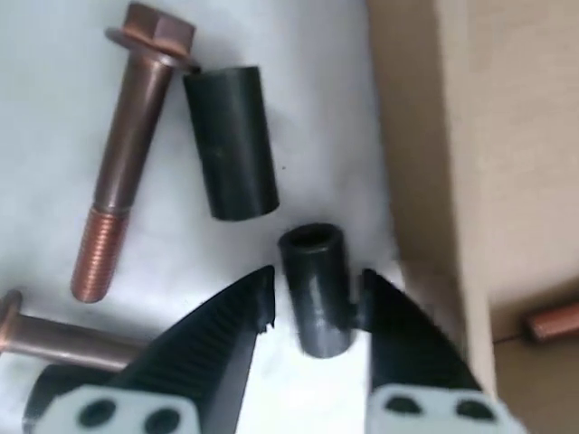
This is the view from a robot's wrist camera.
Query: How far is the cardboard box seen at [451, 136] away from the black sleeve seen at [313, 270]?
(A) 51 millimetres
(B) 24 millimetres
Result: (A)
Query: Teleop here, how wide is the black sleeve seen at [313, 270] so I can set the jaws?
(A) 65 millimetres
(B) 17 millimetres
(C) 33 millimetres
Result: (B)
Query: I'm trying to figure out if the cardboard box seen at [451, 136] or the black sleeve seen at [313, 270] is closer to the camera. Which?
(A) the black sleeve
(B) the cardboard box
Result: (B)
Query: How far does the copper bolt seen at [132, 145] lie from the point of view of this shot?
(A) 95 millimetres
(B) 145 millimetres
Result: (A)
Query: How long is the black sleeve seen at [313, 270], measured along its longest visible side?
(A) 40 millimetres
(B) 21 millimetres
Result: (A)
